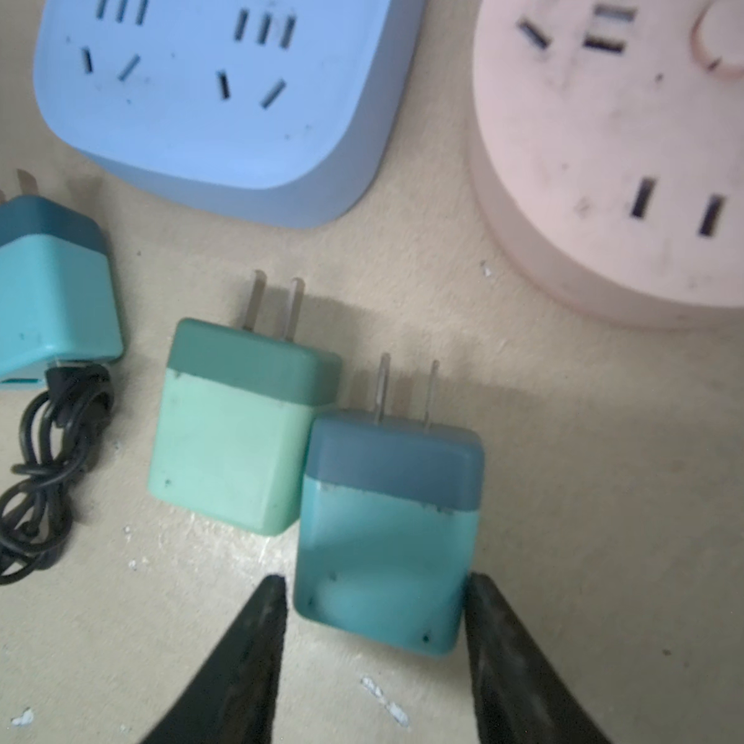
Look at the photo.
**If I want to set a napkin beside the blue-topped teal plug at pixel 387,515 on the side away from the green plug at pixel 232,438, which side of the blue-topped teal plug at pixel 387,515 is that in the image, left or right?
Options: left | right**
right

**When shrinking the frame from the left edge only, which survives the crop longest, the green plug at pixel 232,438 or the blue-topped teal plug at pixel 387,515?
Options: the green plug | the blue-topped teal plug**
the blue-topped teal plug

